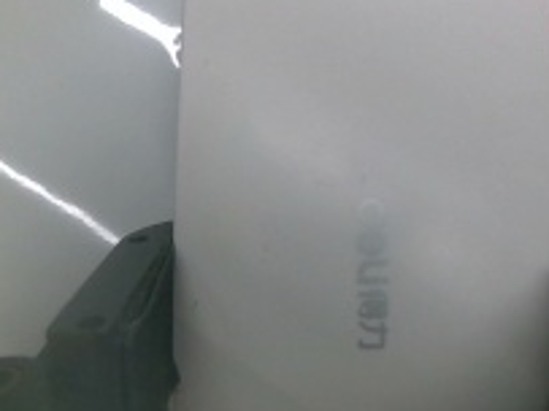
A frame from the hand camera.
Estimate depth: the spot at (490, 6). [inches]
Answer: 3.5
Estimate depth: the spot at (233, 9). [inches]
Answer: 3.6
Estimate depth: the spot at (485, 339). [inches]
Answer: 3.2
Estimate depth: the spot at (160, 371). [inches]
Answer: 3.2
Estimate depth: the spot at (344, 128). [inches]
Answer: 3.4
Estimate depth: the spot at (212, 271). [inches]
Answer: 3.4
